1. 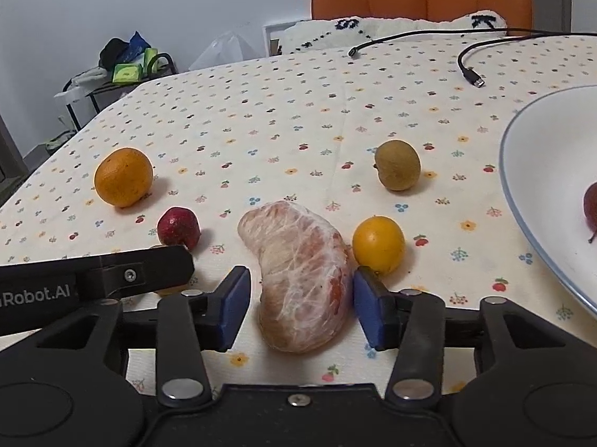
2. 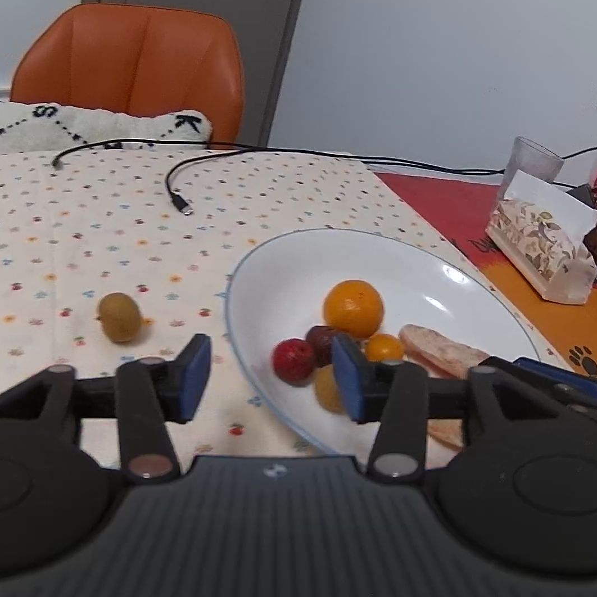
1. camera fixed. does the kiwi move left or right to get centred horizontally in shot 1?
left
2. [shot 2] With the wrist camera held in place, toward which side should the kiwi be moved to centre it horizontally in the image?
right
